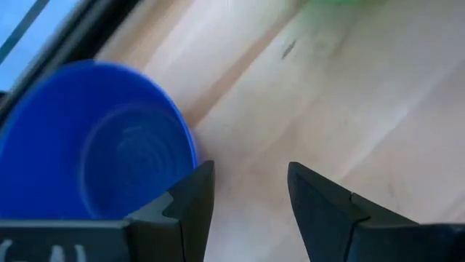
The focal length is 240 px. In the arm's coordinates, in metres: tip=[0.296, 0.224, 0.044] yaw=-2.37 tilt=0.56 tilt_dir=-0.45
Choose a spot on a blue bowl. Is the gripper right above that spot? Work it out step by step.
Blue bowl: pixel (97, 150)
Where the gripper would land: (263, 174)
Gap right in the picture ≈ -0.118 m
Gap up in the picture ≈ 0.017 m
Picture right, in the arm's axes = (cos(yaw), sin(yaw)) = (cos(-2.37), sin(-2.37)) = (-0.717, -0.697)
Picture up, in the arm's axes = (-sin(yaw), cos(yaw)) = (0.697, -0.717)
Move = gap right × picture right + gap up × picture up = -0.118 × (-0.717, -0.697) + 0.017 × (0.697, -0.717) = (0.096, 0.070) m
New position = tip + move = (0.296, 0.224) + (0.096, 0.070) = (0.392, 0.294) m
Length of the move = √(0.096² + 0.070²) = 0.119 m
Lined up (within 0.02 m)? 0.119 ≥ 0.02, so no
